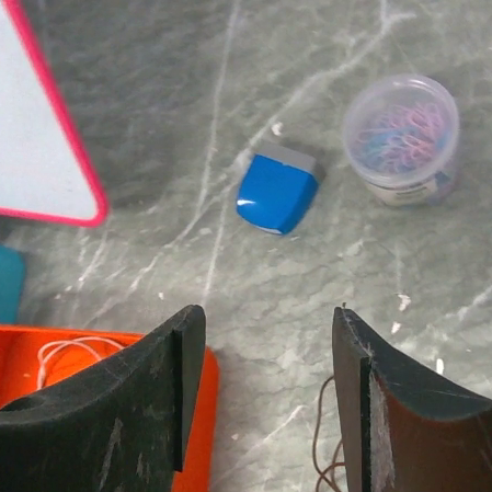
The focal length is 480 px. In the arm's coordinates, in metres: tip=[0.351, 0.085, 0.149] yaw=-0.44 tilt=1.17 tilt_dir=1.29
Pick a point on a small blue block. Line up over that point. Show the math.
Small blue block: pixel (278, 194)
Where the gripper would land: (358, 353)
Offset right in the picture: about -0.042 m
Offset up in the picture: about 0.095 m
Picture right, in the arm's axes = (cos(yaw), sin(yaw)) = (cos(-0.44), sin(-0.44)) = (0.905, -0.426)
Picture up, in the arm's axes = (-sin(yaw), cos(yaw)) = (0.426, 0.905)
Move = offset right * picture right + offset up * picture up = -0.042 * (0.905, -0.426) + 0.095 * (0.426, 0.905) = (0.002, 0.104) m
Goal = tip + move = (0.351, 0.085) + (0.002, 0.104) = (0.353, 0.189) m
Distance to move = sqrt(0.002^2 + 0.104^2) = 0.104 m
Lined up already (within 0.02 m)? 0.104 >= 0.02, so no
